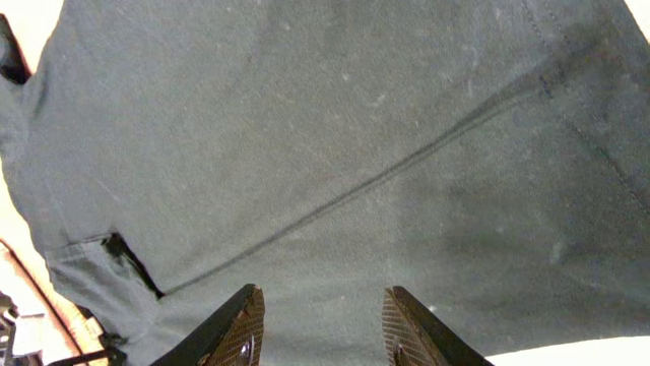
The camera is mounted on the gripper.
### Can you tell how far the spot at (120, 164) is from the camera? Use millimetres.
About 305 millimetres

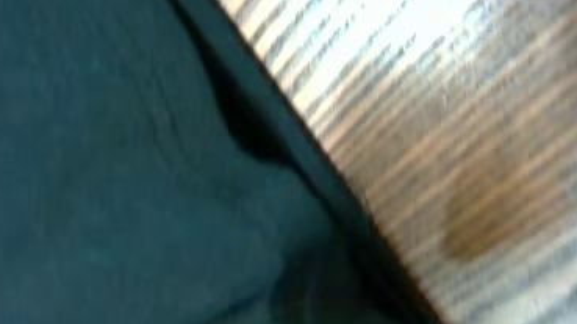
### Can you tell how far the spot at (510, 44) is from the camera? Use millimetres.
About 88 millimetres

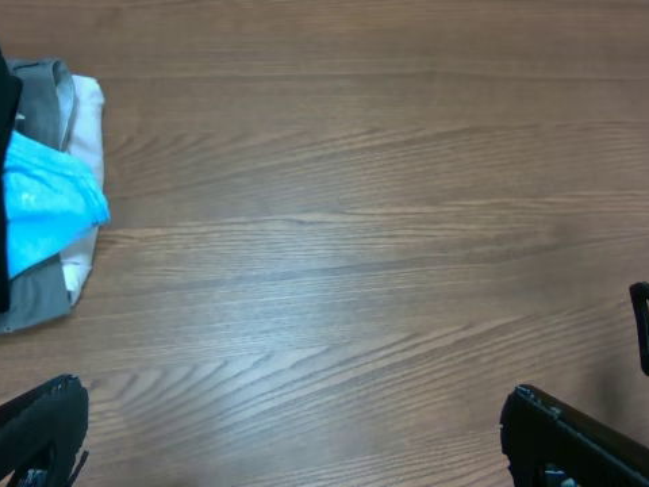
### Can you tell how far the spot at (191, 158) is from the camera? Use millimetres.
About 537 millimetres

